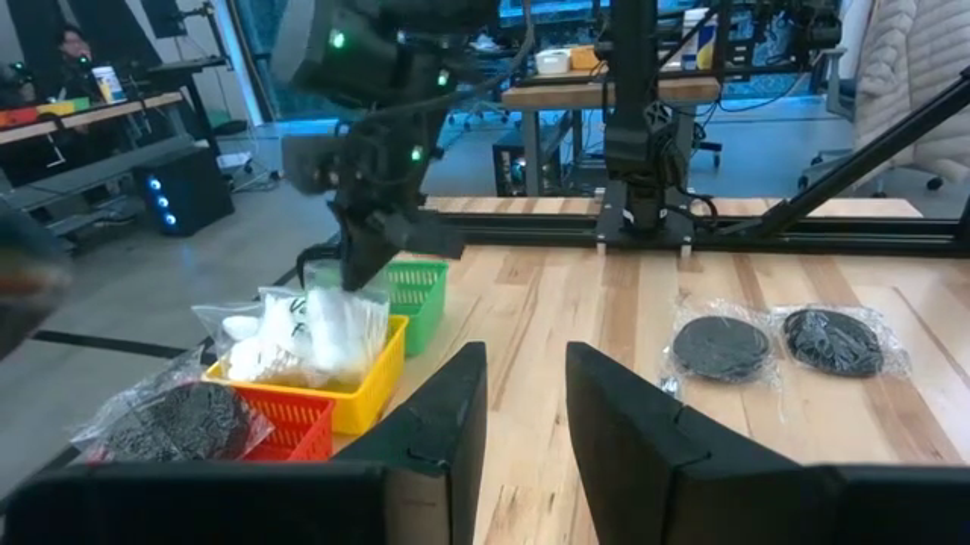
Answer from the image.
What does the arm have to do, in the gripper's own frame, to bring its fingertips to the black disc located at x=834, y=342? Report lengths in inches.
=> 11.7 in to the right, 5.8 in down, 11.5 in forward
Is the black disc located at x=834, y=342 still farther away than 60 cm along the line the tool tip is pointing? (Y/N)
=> N
